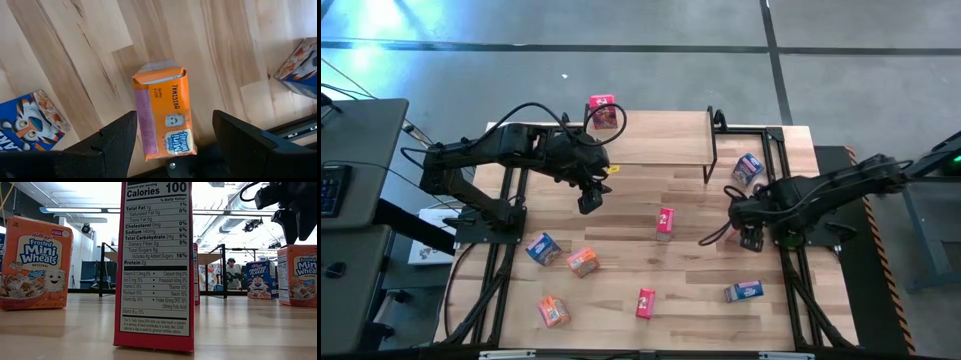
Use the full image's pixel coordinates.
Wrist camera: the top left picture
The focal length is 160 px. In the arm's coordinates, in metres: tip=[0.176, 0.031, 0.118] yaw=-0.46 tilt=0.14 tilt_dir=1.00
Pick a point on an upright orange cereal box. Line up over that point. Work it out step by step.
Upright orange cereal box: at (163, 116)
Where the gripper would land: (176, 111)
Offset right in the picture ~ -0.009 m
Offset up in the picture ~ -0.004 m
Picture right, in the arm's axes = (cos(yaw), sin(yaw)) = (cos(-0.46), sin(-0.46)) = (0.896, -0.444)
Picture up, in the arm's axes = (-sin(yaw), cos(yaw)) = (0.444, 0.896)
Move = offset right * picture right + offset up * picture up = -0.009 * (0.896, -0.444) + (-0.004) * (0.444, 0.896) = (-0.010, 0.000) m
Goal = tip + move = (0.176, 0.031) + (-0.010, 0.000) = (0.166, 0.031) m
Distance to move = sqrt((-0.010)**2 + 0.000**2) = 0.010 m
Lined up to begin with (within 0.02 m)? 0.010 < 0.02, so yes
